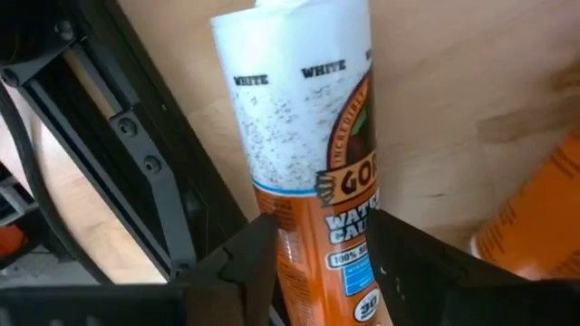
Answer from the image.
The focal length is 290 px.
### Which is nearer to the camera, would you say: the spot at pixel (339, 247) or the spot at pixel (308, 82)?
The spot at pixel (308, 82).

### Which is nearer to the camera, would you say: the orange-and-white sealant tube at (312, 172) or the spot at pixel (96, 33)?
The orange-and-white sealant tube at (312, 172).

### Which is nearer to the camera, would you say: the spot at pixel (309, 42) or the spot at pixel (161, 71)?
The spot at pixel (309, 42).

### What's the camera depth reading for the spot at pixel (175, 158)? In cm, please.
14.8cm.

